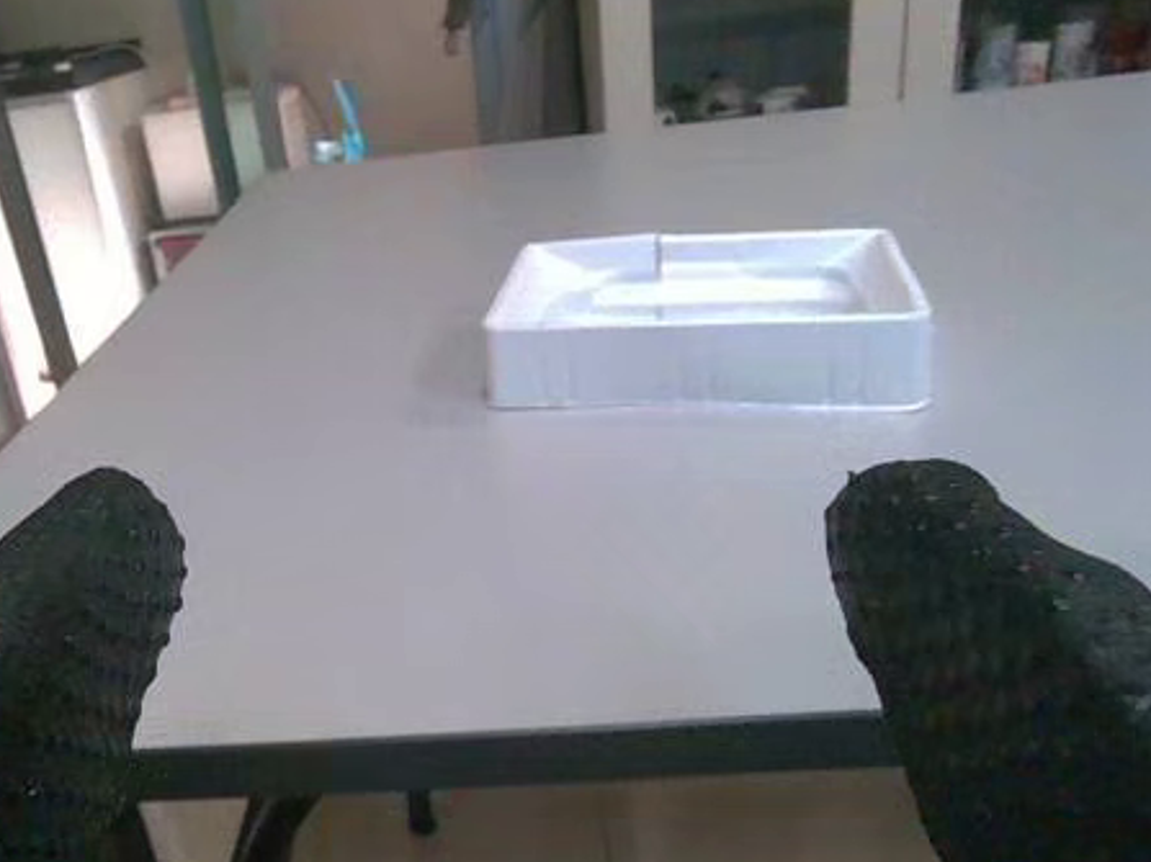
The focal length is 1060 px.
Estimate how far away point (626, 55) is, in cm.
124.2
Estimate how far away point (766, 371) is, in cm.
36.1
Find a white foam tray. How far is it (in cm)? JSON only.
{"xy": [778, 333], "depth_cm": 35.7}
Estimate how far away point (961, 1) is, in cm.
119.5
